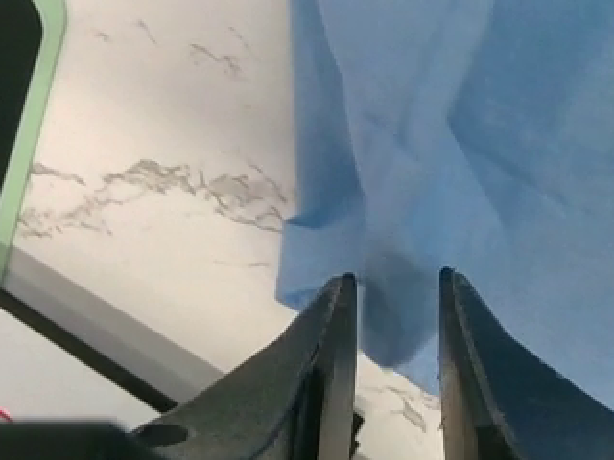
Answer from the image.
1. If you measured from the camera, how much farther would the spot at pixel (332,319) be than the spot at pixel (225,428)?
roughly 3.9 cm
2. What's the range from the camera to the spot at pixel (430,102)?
roughly 21.1 cm
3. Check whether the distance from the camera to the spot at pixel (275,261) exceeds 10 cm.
yep
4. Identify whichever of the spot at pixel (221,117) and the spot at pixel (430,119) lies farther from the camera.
the spot at pixel (221,117)
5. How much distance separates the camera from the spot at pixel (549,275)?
roughly 21.7 cm
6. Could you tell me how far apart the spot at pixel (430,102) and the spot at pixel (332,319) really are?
roughly 11.0 cm
